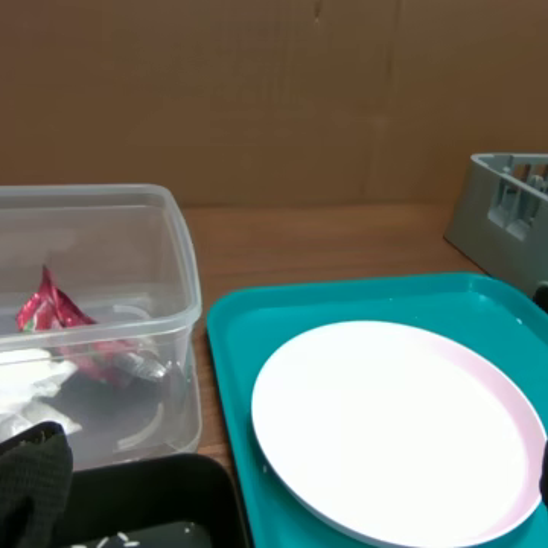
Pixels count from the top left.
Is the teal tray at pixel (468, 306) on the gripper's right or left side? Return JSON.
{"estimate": "right"}

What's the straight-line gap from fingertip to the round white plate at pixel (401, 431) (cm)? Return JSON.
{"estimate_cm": 24.2}

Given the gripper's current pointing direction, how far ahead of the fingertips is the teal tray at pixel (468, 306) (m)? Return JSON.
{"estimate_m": 0.341}

